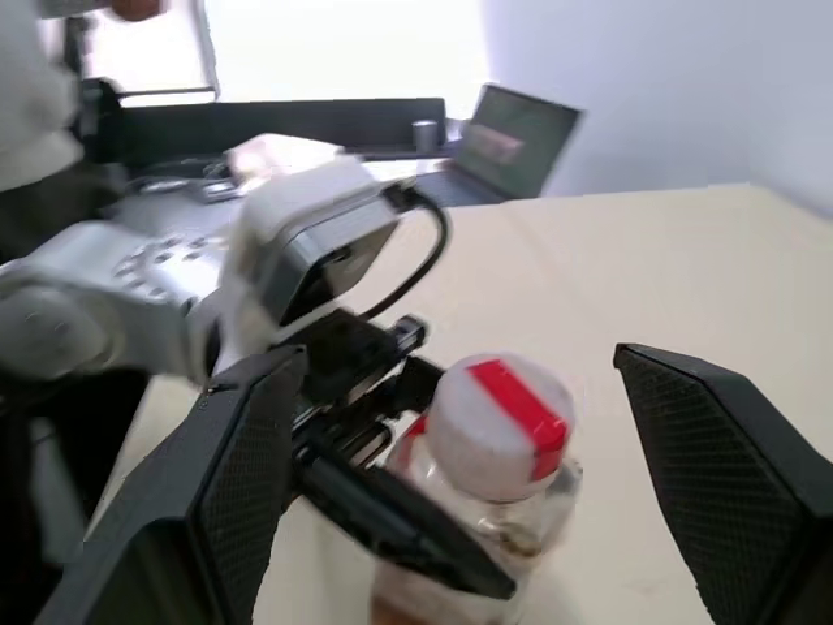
Is the red-and-white cap at column 501, row 417 narrow enough to be grasped by fingers that can open only to 2 centimeters? Format: JSON
Answer: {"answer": false}
How far should the bottle at column 484, row 452 move left/right, up/down and forward/back, in the camera's frame, to reach where the red-and-white cap at column 501, row 417 is? Report lengths in cm. Use signs: + is right and up and forward. Format: JSON
Answer: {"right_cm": 0.5, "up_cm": 0.8, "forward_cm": 0.4}
